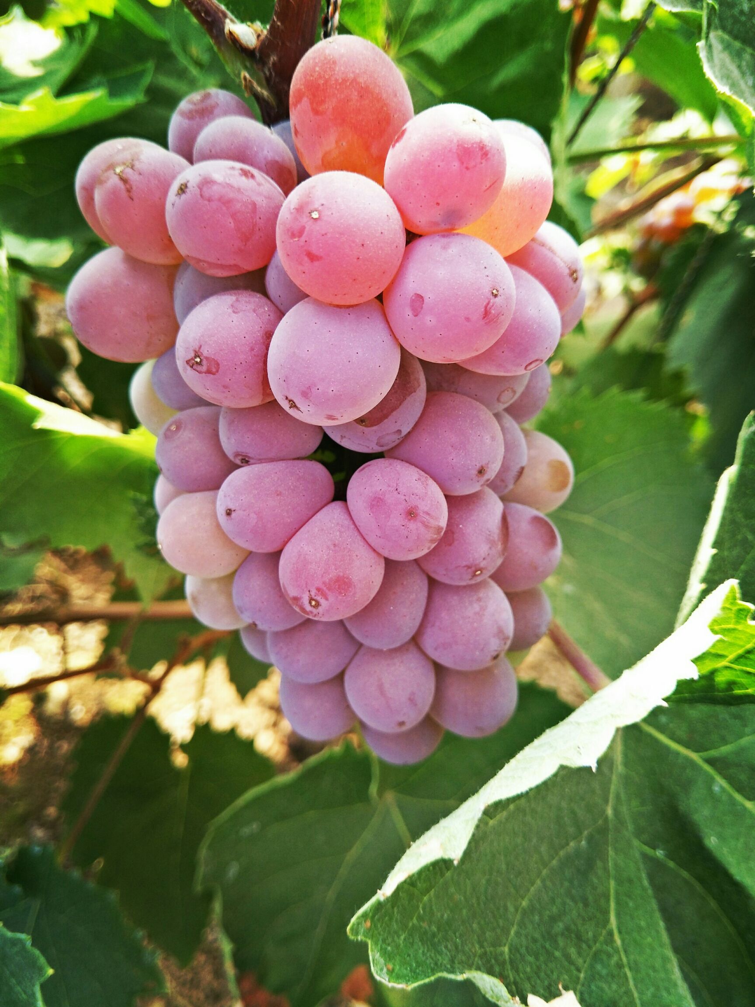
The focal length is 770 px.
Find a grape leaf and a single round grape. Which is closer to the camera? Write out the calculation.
Grape leaf: at (158, 820), depth: about 27.9 cm
Single round grape: at (348, 107), depth: about 12.6 cm
Depths: 12.6 < 27.9
Closer: single round grape
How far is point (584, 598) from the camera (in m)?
0.235
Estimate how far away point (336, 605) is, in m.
0.138
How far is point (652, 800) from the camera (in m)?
0.175
